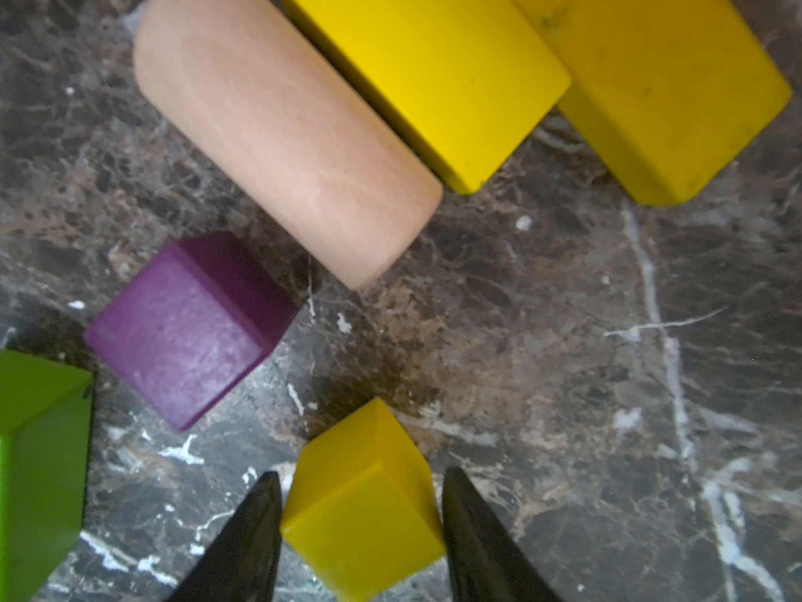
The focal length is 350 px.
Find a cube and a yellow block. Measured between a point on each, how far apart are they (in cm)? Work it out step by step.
Cube: at (200, 315), depth ≈ 7.0 cm
Yellow block: at (361, 523), depth ≈ 8.1 cm
Offset in the image plane ≈ 5.6 cm
Depth offset = 8.1 - 7.0 = 1.1 cm
Total distance = sqrt(offset in the image plane^2 + depth offset^2) = sqrt(5.6^2 + 1.1^2) = 5.7 cm
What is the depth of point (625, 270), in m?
0.098
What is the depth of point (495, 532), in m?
0.071
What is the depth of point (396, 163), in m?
0.067
